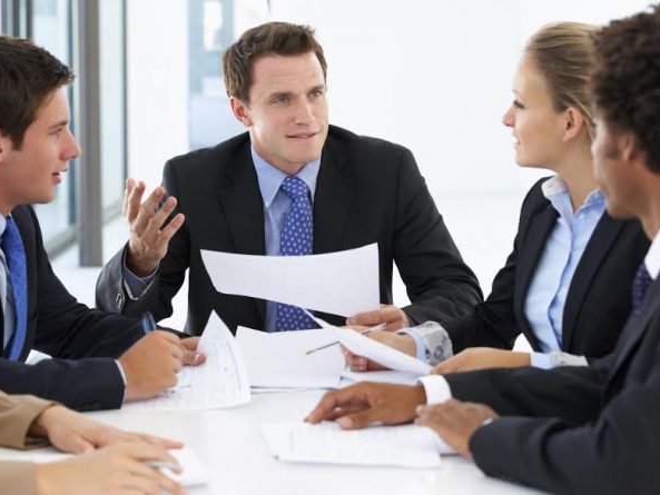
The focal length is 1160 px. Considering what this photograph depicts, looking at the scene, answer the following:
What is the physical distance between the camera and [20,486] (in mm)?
1428

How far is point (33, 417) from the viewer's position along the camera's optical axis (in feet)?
5.75

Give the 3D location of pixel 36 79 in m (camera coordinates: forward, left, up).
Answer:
(2.38, 0.61, 0.35)

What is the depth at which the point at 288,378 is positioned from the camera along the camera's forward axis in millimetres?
2194

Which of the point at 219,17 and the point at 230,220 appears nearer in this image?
the point at 230,220

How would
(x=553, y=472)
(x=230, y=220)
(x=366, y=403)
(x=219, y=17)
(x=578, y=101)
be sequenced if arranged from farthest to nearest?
(x=219, y=17)
(x=230, y=220)
(x=578, y=101)
(x=366, y=403)
(x=553, y=472)

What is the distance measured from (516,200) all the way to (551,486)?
34.0 feet

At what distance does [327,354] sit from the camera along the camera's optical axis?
231 centimetres

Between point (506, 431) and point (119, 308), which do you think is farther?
point (119, 308)

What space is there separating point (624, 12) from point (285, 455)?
932 centimetres

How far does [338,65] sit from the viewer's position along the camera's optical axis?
11.8 m

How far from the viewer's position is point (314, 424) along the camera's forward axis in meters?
1.87

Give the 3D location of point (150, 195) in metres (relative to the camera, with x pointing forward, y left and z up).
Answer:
(2.57, 0.40, 0.12)

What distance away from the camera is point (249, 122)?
3138mm

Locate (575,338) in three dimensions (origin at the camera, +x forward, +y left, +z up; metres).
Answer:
(2.33, -0.49, -0.18)

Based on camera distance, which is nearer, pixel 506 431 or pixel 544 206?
pixel 506 431

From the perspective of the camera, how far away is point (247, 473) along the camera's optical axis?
1.65m

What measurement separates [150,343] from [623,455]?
3.15 ft

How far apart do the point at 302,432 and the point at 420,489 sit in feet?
0.99

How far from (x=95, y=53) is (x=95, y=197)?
3.13 ft

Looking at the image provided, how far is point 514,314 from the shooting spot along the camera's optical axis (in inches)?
102

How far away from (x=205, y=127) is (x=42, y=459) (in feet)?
39.5

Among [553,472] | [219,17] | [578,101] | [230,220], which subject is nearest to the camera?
[553,472]
